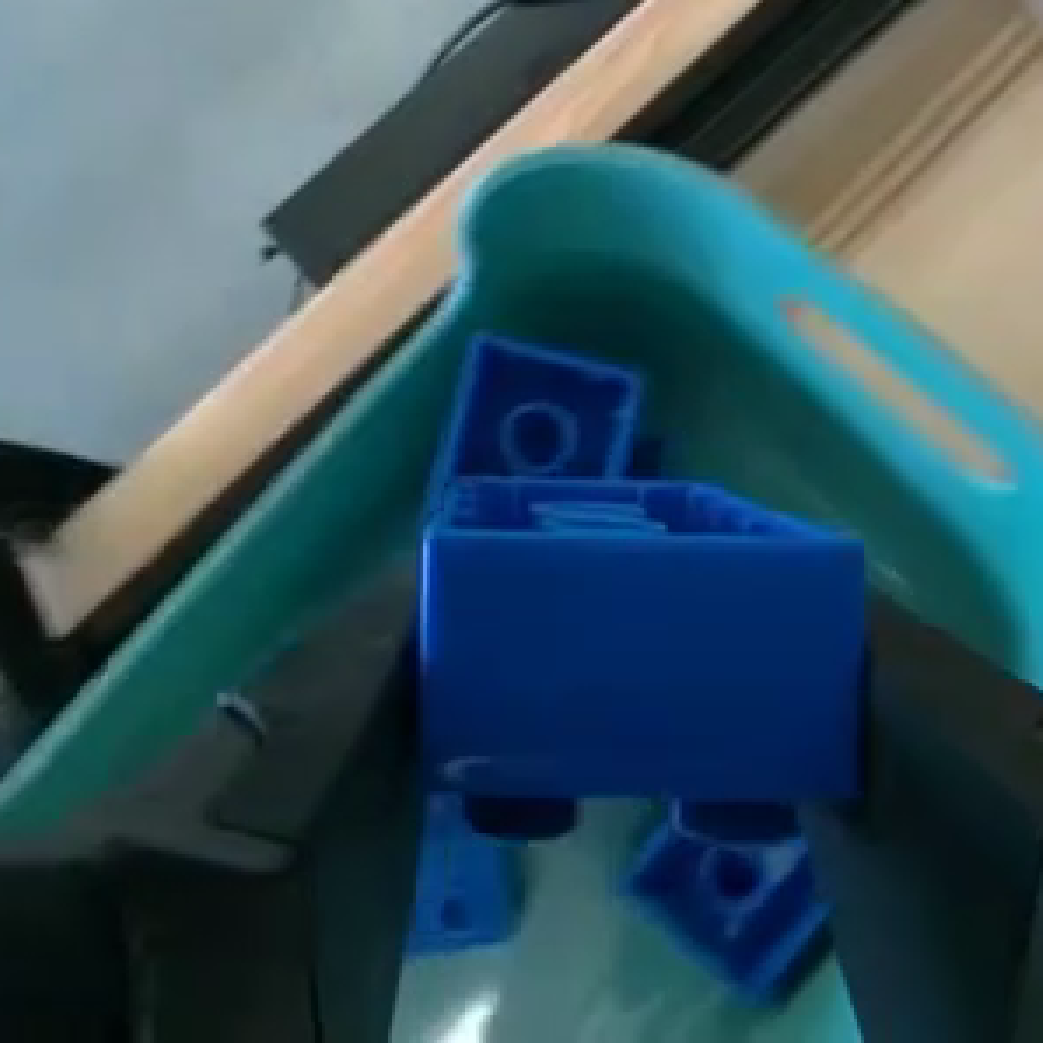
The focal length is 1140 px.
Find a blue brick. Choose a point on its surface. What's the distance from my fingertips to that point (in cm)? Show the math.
Where the fingertips would meet: at (613, 621), depth ≈ 11.0 cm
Blue brick: at (645, 610), depth ≈ 8.1 cm
Forward = object depth - fingertip depth = 8.1 - 11.0 = -2.9 cm
Right of the fingertips ≈ 0.0 cm
Down from the fingertips ≈ -0.6 cm
Total distance = √(forward² + right² + down²) = √((-2.9)² + 0.0² + (-0.6)²) = 3.0 cm
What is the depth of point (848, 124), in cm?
25.9
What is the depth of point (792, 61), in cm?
24.9
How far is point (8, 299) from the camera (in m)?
1.217
